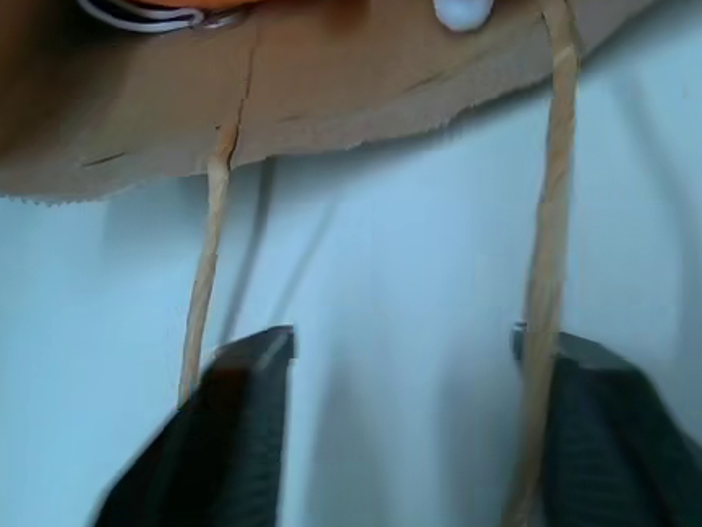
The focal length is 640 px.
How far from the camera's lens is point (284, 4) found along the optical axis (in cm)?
16.3

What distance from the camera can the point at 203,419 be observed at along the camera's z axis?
71 mm

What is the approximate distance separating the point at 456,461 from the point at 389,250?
0.048 meters

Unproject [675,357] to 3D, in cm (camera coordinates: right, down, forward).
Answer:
(5.0, 1.5, 9.8)

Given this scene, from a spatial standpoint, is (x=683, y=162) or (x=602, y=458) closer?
(x=602, y=458)

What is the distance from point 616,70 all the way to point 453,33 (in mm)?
33

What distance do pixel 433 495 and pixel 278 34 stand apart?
4.49 inches

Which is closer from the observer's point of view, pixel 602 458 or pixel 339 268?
pixel 602 458

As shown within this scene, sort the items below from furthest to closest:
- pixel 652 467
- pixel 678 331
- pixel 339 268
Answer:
pixel 339 268 → pixel 678 331 → pixel 652 467

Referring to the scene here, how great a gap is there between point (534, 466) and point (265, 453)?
0.120ft

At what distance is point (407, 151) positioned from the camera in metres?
0.144

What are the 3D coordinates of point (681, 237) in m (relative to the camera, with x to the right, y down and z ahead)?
(0.054, -0.004, 0.103)

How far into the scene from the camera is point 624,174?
0.360 feet

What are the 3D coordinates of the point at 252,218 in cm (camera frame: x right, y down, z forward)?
(-2.6, -1.2, 17.0)

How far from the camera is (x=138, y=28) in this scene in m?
0.172

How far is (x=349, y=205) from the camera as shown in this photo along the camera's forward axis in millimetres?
151

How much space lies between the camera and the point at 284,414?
0.291ft

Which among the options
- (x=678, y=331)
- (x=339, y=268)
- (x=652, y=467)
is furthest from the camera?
(x=339, y=268)

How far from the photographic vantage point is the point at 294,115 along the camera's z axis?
0.472ft

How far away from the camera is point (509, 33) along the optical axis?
0.116 meters

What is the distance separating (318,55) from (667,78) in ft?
0.252

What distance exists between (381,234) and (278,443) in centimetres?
6.4

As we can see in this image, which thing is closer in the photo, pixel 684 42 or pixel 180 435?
pixel 180 435
